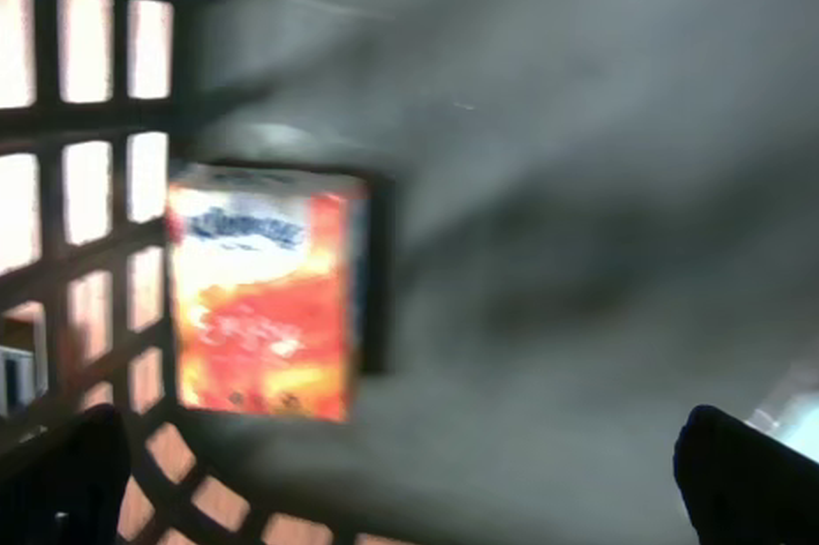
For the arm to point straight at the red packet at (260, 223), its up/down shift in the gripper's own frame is 7 millimeters up.
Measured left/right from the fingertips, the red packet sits 37 millimeters to the left.
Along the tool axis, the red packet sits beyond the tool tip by 70 millimeters.
